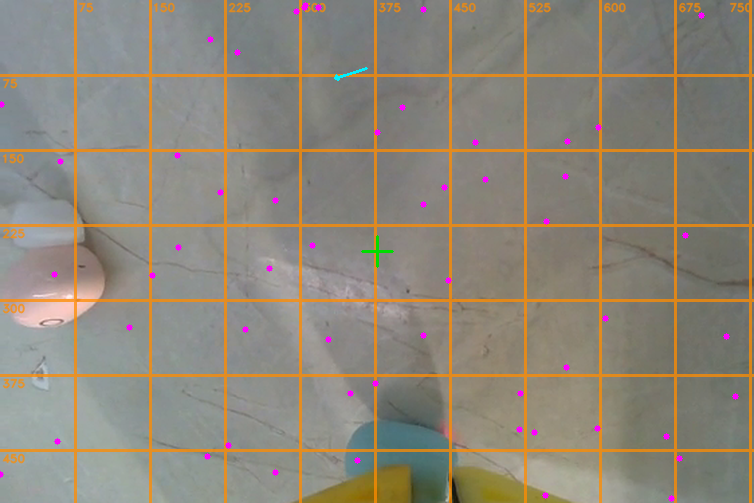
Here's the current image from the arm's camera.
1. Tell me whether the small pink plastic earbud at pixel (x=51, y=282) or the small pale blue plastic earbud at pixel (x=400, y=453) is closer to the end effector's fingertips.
The small pale blue plastic earbud
